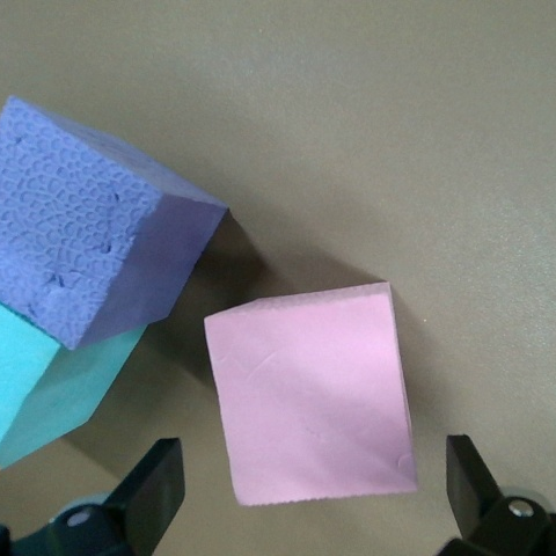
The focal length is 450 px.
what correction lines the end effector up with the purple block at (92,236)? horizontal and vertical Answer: Left by 6.5 cm, up by 7.6 cm
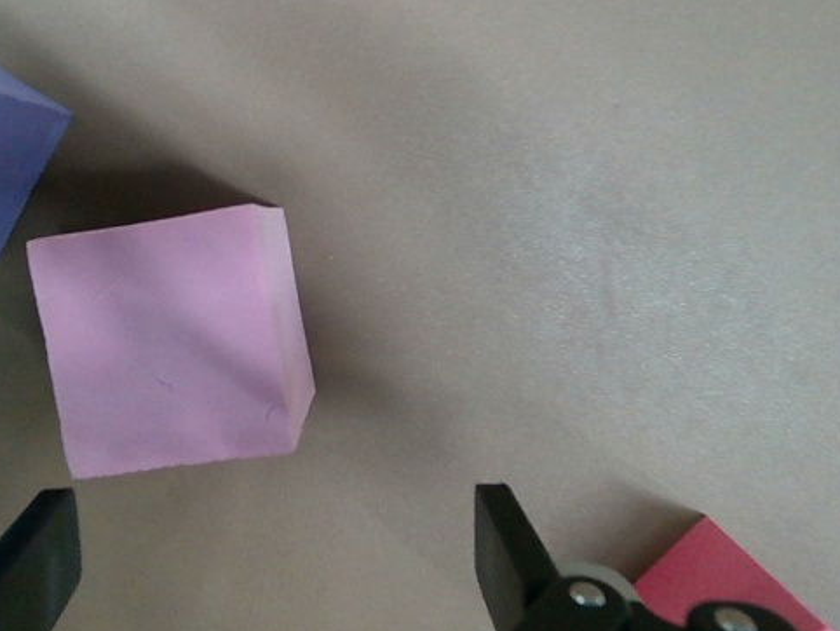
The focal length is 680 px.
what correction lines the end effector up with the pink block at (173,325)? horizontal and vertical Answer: Left by 2.4 cm, up by 4.3 cm
